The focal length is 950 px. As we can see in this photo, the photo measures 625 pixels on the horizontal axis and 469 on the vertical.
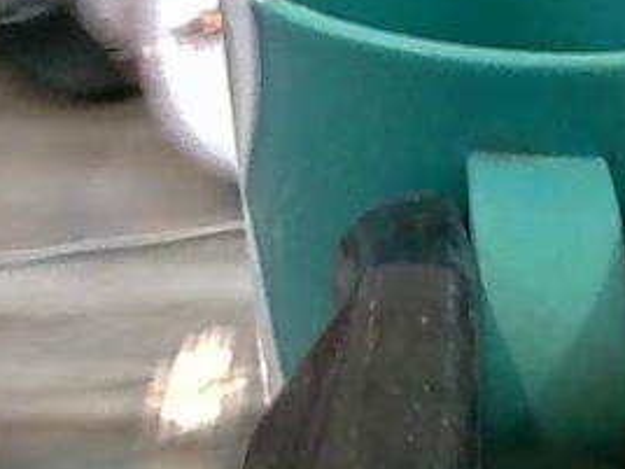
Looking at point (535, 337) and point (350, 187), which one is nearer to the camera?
point (535, 337)

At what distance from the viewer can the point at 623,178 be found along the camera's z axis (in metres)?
0.092

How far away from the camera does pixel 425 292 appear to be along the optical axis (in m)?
0.073

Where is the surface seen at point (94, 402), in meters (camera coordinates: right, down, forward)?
(-0.076, 0.060, 0.355)

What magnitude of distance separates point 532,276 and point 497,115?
18 millimetres

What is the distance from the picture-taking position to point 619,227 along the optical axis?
8.3cm

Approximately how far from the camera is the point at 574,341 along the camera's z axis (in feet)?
0.250

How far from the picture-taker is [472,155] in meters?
0.091

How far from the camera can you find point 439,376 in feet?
0.212

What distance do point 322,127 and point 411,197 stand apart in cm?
1.4

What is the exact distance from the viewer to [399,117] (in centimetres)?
9.3

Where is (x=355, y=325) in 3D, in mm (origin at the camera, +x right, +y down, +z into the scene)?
(3, 7, 71)

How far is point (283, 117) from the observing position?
107mm

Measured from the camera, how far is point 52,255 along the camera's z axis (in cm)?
47.7

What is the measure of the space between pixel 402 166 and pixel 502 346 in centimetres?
2.6

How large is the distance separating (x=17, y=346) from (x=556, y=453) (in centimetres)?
34.6

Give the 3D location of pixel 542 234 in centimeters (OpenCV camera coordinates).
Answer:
(2.1, 0.0, 8.3)
